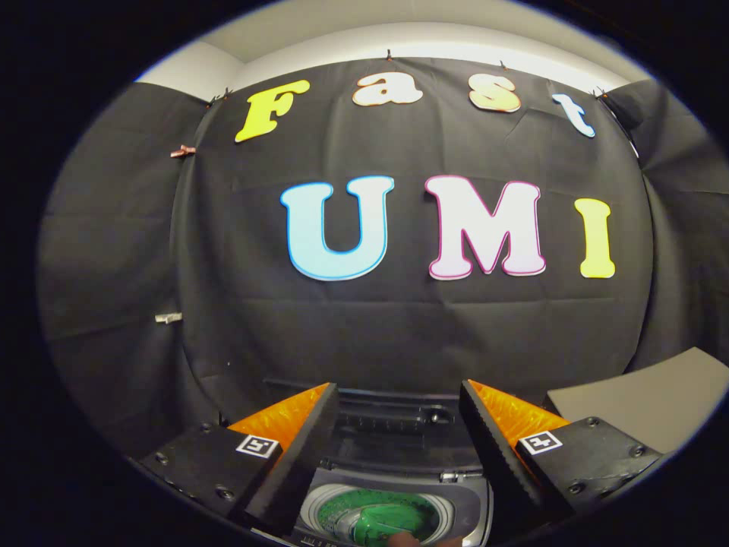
Which of the spot at pixel (443, 358) and the spot at pixel (402, 403) is at the front, depth-wise?
Answer:
the spot at pixel (402, 403)
Which of the lid seen at (394, 422) and the spot at pixel (322, 199) is at the front, depth-wise?
Answer:
the lid seen at (394, 422)
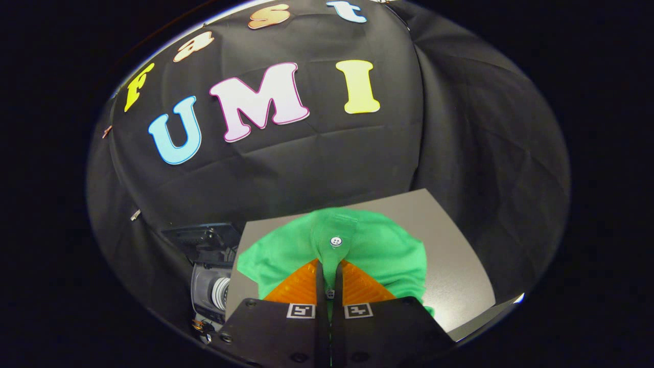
Which of the dark machine seen at (210, 266) and the flat grey table seen at (459, 255) is at the front, depth-wise?
Answer:
the flat grey table
Which of the spot at pixel (195, 239) and the spot at pixel (418, 100) is at the front, depth-wise?
Answer:
the spot at pixel (195, 239)
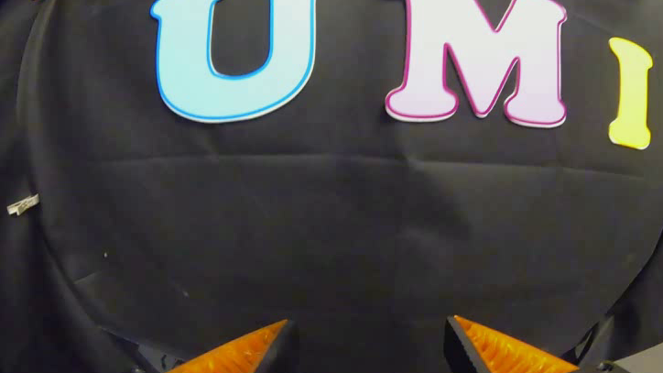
Which of the spot at pixel (475, 16) and the spot at pixel (545, 151) is at the front, depth-wise?
Answer:
the spot at pixel (475, 16)
